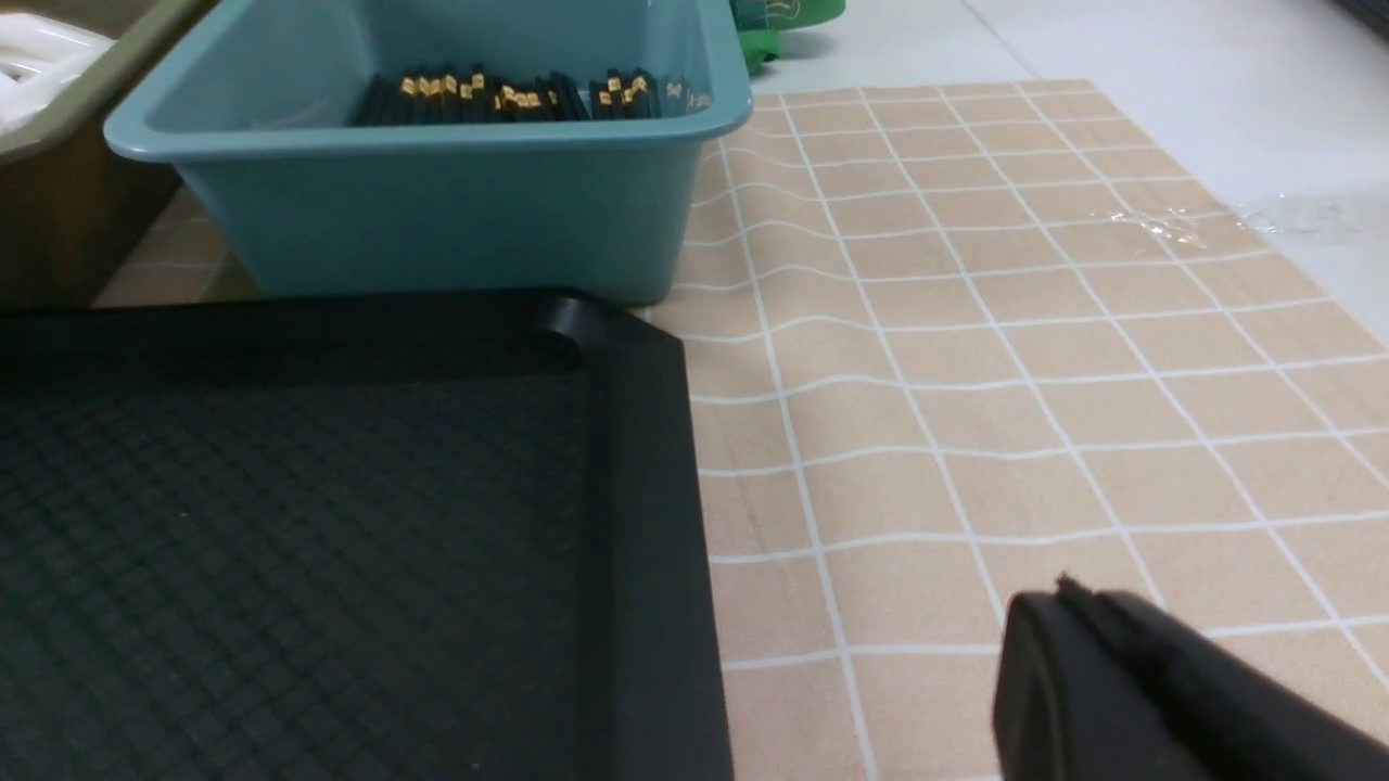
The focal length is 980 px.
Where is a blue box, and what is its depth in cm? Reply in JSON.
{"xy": [433, 218], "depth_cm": 37.0}
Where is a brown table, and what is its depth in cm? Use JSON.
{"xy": [978, 379], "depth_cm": 37.8}
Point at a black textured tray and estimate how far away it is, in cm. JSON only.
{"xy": [270, 522], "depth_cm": 31.5}
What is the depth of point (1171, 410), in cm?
36.5
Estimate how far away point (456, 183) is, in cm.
35.6
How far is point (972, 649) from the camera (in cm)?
28.0
